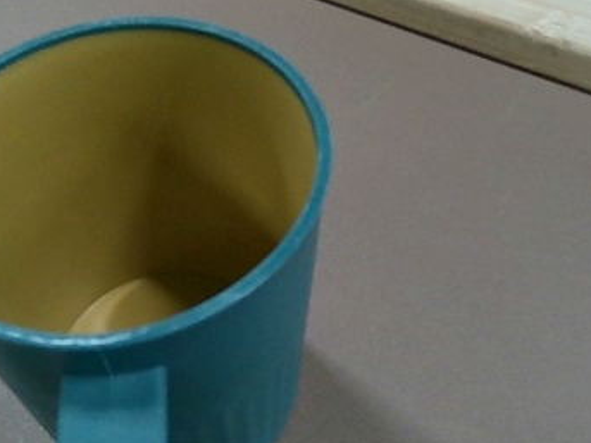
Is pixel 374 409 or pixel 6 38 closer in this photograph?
pixel 374 409

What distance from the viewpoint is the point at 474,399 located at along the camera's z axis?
197 millimetres

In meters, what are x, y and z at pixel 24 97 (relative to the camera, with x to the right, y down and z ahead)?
(-0.060, -0.028, 0.144)

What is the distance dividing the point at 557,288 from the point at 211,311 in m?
0.154

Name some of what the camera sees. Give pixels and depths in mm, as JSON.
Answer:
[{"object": "cup", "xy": [236, 362], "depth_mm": 117}]

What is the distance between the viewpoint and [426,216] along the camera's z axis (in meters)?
0.240

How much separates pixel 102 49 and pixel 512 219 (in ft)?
0.506

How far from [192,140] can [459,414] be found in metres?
0.108

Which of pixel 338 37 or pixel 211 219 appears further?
pixel 338 37

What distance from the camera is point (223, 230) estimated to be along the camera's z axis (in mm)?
195

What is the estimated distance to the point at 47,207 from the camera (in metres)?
0.166

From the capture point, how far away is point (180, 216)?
7.63 inches

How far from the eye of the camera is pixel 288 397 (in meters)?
0.164

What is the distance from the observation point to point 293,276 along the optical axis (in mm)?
118

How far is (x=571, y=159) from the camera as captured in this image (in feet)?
0.852

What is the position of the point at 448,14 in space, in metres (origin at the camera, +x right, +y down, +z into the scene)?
(0.063, -0.086, 0.296)

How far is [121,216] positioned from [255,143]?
5.3 centimetres

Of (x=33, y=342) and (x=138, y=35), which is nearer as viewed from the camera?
(x=33, y=342)
